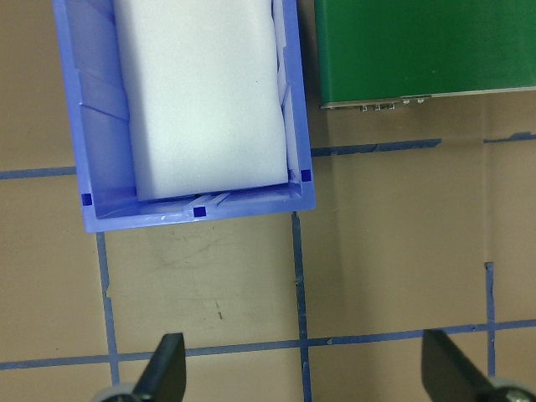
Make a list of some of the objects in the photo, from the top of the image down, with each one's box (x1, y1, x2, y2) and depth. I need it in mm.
- white foam sheet: [114, 0, 287, 200]; 424 mm
- blue plastic bin: [54, 0, 315, 232]; 356 mm
- green box: [315, 0, 536, 107]; 389 mm

